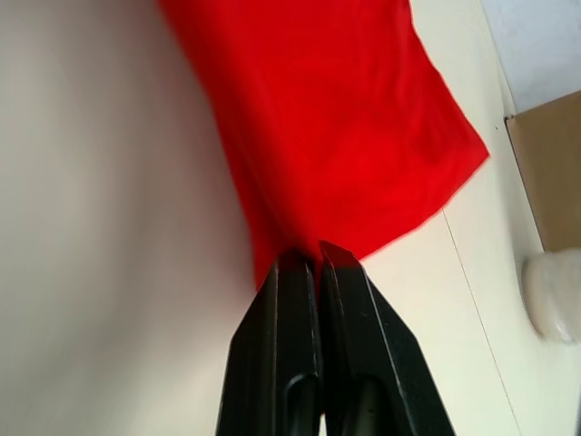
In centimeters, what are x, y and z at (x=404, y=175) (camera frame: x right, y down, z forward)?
(6.7, -2.3, 20.9)

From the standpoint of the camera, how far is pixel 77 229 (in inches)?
3.46

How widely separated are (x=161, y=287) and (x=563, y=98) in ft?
1.88

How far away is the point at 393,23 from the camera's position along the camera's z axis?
9.96 inches

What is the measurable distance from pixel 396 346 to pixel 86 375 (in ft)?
0.23

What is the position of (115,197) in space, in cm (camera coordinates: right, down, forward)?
(-4.7, -0.5, 9.6)

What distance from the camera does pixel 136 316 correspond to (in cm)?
9.2

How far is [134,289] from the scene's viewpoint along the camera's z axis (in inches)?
3.68

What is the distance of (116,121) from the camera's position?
10.0 centimetres

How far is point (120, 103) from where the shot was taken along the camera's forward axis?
102 millimetres

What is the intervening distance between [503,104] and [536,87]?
12.3 cm

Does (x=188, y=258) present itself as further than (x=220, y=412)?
Yes

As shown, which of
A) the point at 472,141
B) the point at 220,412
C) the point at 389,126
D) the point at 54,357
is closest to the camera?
the point at 220,412

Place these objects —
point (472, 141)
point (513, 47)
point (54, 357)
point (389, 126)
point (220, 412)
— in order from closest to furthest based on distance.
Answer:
point (220, 412) → point (54, 357) → point (389, 126) → point (472, 141) → point (513, 47)

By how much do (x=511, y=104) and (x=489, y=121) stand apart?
16.0 centimetres

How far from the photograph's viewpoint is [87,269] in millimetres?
87

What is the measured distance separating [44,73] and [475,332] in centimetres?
29.3

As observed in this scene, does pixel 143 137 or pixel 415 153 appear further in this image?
pixel 415 153

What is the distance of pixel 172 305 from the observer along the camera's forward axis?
9.9 cm

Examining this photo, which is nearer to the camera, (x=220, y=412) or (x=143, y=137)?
(x=220, y=412)

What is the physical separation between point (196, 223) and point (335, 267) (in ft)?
0.17

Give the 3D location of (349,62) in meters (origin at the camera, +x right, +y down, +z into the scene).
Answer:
(0.035, -0.089, 0.205)

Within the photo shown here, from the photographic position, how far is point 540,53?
1.868ft
